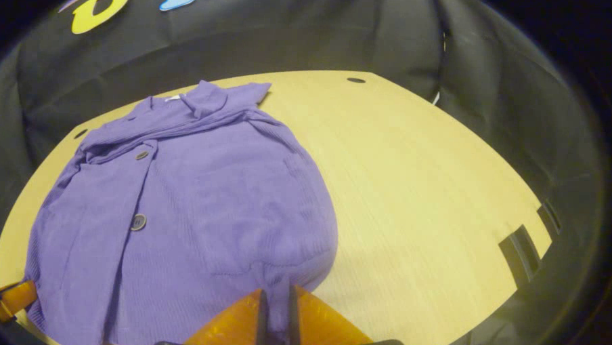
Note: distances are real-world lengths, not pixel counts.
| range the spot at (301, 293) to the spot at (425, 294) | 11.3cm |
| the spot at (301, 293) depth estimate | 12.1cm |
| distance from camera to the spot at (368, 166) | 26.2cm |
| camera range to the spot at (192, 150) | 26.5cm |
